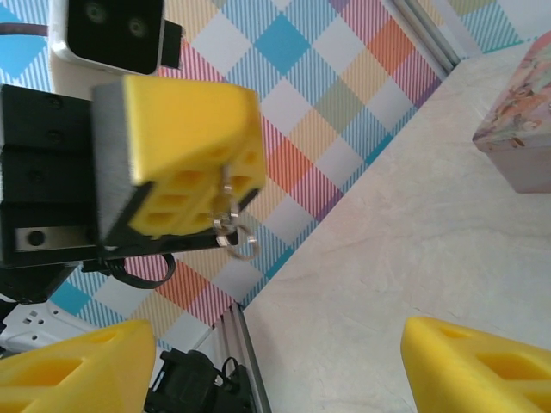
- Identify whichever of pixel (498, 344) and pixel (469, 274) lies farther from the camera.
- pixel (469, 274)
- Could you work out the distance between pixel (170, 246) and pixel (166, 160)?
- 2.5 inches
- How far does pixel (188, 149) lie from the point of view of this shot?
- 3.8 inches
- Pixel (407, 184) and pixel (166, 160): which is further from the camera?
- pixel (407, 184)
- Which sits closer to the camera, pixel (148, 101) or pixel (170, 246), in this frame?
- pixel (148, 101)
